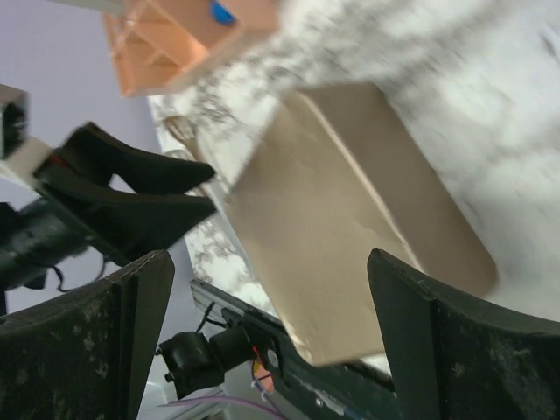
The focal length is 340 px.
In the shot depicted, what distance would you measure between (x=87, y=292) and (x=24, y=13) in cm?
82.1

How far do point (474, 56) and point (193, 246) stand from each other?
25.77 inches

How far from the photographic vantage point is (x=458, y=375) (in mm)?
72

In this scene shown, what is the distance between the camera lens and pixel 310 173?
0.236 metres

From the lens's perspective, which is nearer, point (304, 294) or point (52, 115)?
point (304, 294)

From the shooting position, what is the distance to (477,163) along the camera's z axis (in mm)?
209

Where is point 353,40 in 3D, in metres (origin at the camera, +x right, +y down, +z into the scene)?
(0.054, -0.131, 0.259)

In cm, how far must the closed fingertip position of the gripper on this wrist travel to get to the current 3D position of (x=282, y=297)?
18.0

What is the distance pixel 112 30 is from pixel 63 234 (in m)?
0.400

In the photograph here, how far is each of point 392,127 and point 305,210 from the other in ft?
0.274

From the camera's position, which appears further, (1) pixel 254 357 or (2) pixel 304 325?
(1) pixel 254 357

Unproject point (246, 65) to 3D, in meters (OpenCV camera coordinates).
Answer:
(-0.041, -0.168, 0.388)

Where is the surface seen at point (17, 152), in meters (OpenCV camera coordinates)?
(-0.197, -0.045, 0.252)

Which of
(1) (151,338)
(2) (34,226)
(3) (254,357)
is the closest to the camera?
(1) (151,338)

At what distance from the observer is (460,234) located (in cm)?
21.4

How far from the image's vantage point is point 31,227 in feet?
0.895

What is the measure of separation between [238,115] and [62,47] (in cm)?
51.0

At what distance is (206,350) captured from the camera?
0.535m

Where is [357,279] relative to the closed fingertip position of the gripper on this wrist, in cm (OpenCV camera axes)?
(5.6, 2.6, 8.3)

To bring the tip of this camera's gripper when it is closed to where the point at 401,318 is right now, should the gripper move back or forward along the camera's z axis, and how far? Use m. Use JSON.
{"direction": "back", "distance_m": 0.043}

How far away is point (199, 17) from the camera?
36.1 centimetres

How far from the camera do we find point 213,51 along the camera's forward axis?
1.179 feet

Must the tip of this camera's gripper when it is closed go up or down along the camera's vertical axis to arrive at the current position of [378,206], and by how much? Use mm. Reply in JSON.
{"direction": "up", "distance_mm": 23}

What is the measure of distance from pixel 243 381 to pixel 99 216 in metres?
0.561

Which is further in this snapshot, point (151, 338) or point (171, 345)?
point (171, 345)

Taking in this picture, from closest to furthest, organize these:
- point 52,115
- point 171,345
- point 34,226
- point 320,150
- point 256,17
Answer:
point 320,150, point 34,226, point 256,17, point 171,345, point 52,115

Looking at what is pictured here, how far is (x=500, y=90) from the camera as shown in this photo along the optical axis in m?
0.188
